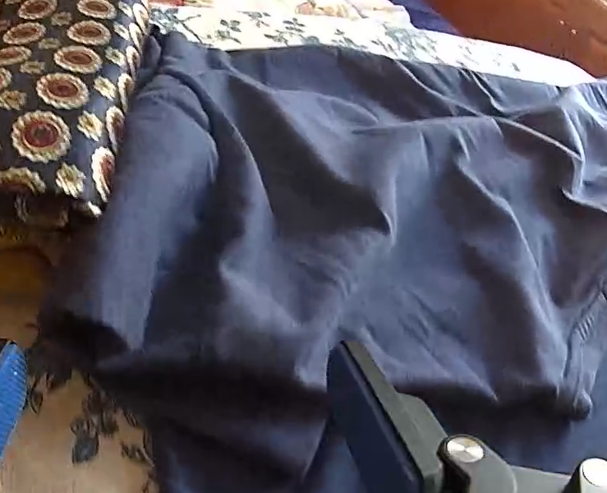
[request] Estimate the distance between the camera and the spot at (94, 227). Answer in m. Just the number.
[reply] 0.12
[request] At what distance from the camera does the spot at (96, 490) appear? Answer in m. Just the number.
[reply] 0.12
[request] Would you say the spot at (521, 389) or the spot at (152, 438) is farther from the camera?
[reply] spot at (521, 389)
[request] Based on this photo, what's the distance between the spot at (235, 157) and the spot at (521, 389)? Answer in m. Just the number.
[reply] 0.14
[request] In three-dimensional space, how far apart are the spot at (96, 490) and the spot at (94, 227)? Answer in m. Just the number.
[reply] 0.08
